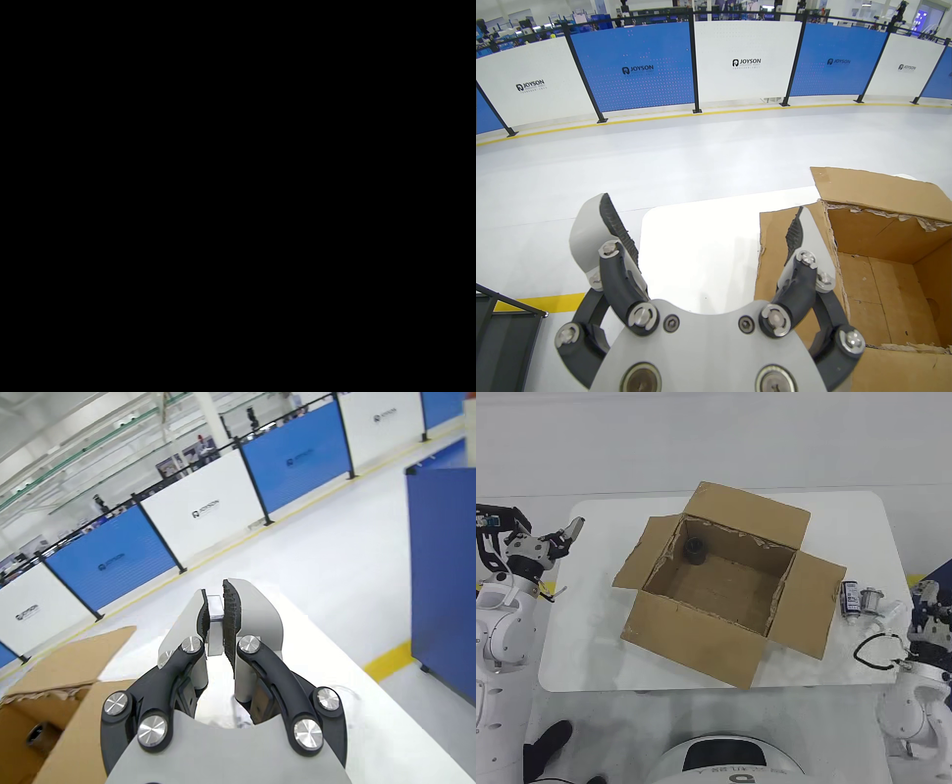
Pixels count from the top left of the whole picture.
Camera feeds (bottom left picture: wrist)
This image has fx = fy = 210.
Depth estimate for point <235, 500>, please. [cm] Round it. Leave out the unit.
287
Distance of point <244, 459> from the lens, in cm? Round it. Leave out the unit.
269
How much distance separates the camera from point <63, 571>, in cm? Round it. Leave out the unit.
271
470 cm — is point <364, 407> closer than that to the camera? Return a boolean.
True
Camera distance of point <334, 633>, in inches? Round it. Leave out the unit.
48
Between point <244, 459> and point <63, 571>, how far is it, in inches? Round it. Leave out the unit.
107
